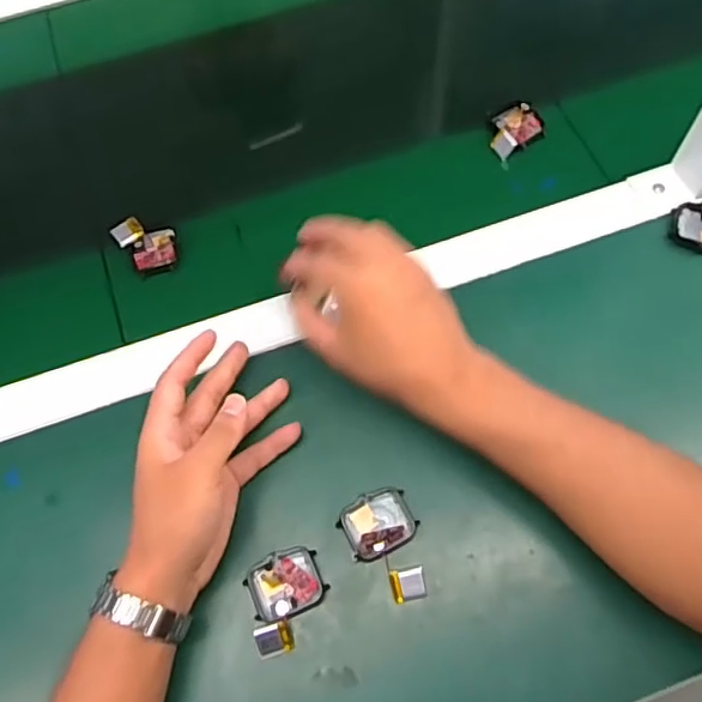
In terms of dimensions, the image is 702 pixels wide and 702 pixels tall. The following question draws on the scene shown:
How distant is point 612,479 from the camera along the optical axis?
38.8 cm

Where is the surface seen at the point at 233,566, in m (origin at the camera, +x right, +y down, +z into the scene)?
(-0.075, 0.136, 0.431)

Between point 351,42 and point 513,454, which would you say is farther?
point 351,42

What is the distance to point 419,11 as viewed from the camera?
3.572ft

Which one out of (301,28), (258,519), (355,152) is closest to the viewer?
(258,519)

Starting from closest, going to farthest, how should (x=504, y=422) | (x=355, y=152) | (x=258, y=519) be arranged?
1. (x=504, y=422)
2. (x=258, y=519)
3. (x=355, y=152)

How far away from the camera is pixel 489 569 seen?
43.2 centimetres

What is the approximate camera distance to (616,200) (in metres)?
0.54

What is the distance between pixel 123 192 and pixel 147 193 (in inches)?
1.60

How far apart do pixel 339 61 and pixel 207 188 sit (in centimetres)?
32.1

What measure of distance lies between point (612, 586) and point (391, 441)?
0.16 m

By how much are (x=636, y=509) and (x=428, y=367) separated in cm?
14.1

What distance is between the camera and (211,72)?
1122mm

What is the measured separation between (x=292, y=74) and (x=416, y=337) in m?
0.88

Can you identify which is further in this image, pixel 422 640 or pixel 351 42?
pixel 351 42

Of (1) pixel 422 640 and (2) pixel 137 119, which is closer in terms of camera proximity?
(1) pixel 422 640

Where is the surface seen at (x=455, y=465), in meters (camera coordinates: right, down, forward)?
(0.070, 0.077, 0.457)

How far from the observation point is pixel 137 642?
0.37 m

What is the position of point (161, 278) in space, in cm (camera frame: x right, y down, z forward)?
(-14.8, -5.7, 53.0)

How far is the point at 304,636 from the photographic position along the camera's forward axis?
16.66 inches

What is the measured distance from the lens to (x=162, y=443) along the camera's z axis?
1.332 ft

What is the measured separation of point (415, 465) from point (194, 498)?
6.03 inches

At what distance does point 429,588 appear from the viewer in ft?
1.42
